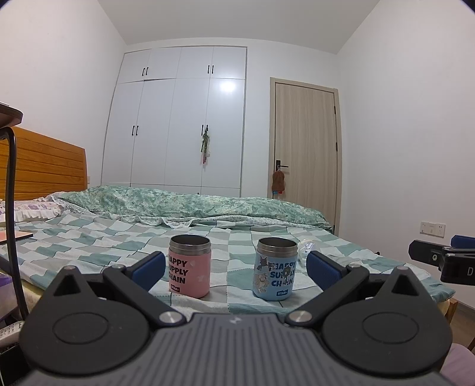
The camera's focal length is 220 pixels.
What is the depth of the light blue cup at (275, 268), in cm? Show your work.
True span: about 7.5 cm
Edges: (254, 266), (295, 271)
Span in the image = sqrt((295 - 254)^2 + (271 - 266)^2) = 41 px
Distance from the camera = focal length * true span / span in the image = 220 * 7.5 / 41 = 40.2 cm
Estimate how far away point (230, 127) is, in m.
2.41
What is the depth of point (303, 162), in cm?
245.9
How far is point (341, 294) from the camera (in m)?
0.07
